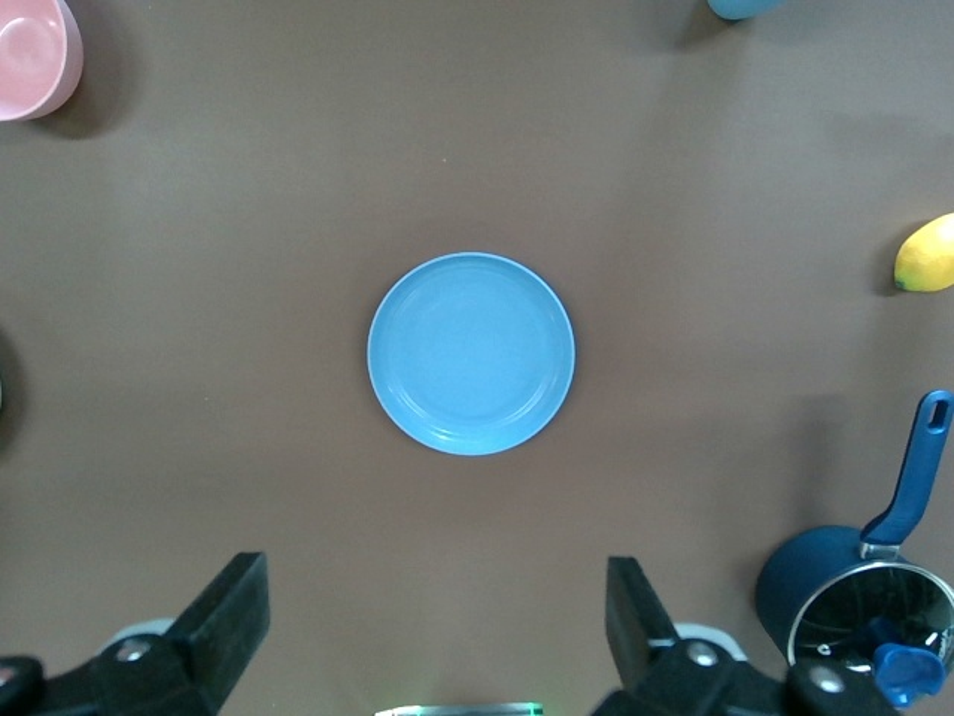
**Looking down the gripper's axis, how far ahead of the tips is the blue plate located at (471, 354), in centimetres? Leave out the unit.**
42

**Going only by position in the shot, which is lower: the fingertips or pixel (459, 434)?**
the fingertips

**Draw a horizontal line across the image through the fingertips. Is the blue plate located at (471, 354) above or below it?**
above

